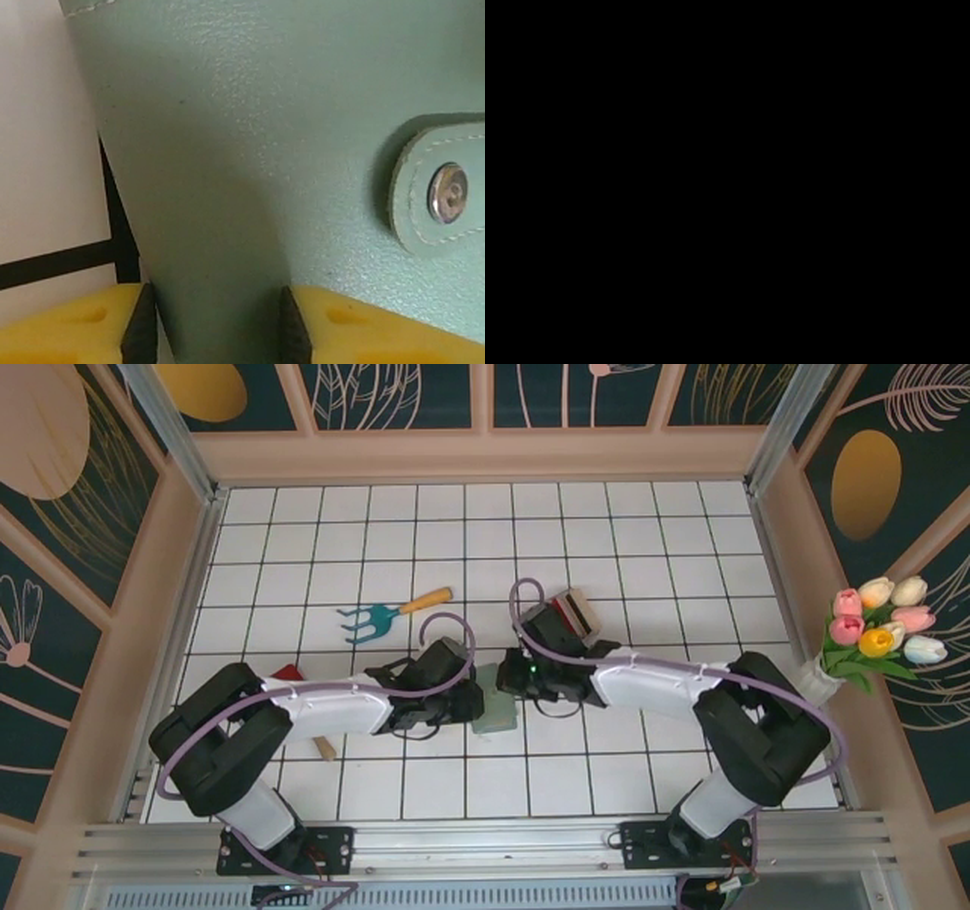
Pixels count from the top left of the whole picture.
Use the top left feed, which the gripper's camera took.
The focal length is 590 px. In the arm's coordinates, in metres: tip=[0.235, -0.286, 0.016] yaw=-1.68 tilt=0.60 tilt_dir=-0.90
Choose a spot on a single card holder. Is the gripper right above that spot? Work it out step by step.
Single card holder: pixel (302, 124)
Spot straight below the gripper: (218, 312)
Error right in the picture ≈ 0.011 m
Error up in the picture ≈ 0.030 m
Picture right, in the arm's axes = (cos(yaw), sin(yaw)) = (cos(-1.68), sin(-1.68)) = (-0.109, -0.994)
Picture up, in the arm's axes = (-sin(yaw), cos(yaw)) = (0.994, -0.109)
Move = error right × picture right + error up × picture up = 0.011 × (-0.109, -0.994) + 0.030 × (0.994, -0.109) = (0.029, -0.014) m
Goal = tip + move = (0.235, -0.286) + (0.029, -0.014) = (0.264, -0.300) m
Length of the move = √(0.029² + (-0.014)²) = 0.032 m
Lined up (within 0.02 m)? 0.032 ≥ 0.02, so no
